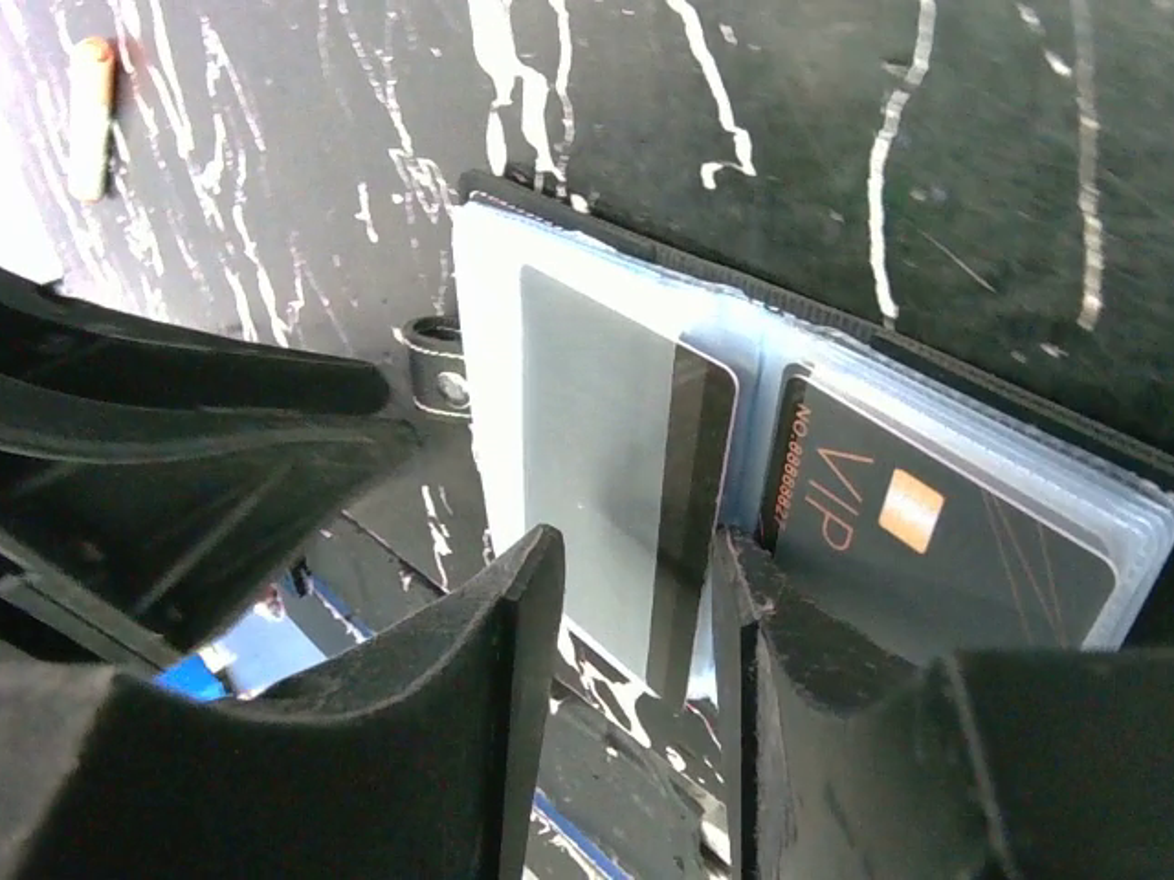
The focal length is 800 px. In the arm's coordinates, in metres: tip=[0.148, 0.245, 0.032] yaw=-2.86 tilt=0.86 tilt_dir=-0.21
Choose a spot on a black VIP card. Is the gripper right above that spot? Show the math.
Black VIP card: pixel (908, 550)
Spot straight below the gripper: (669, 521)
Offset right in the image ≈ 0.047 m
Offset up in the image ≈ 0.016 m, after correcting for the viewing angle (in raw pixels, the point is below the landing spot)
Image right, in the arm's axes = (cos(yaw), sin(yaw)) = (cos(-2.86), sin(-2.86)) = (-0.961, -0.278)
Image up, in the arm's axes = (-sin(yaw), cos(yaw)) = (0.278, -0.961)
Move = offset right × image right + offset up × image up = 0.047 × (-0.961, -0.278) + 0.016 × (0.278, -0.961) = (-0.041, -0.028) m
New position = tip + move = (0.148, 0.245) + (-0.041, -0.028) = (0.107, 0.217) m
Length of the move = √((-0.041)² + (-0.028)²) = 0.050 m
Lined up (within 0.02 m)? 0.050 ≥ 0.02, so no
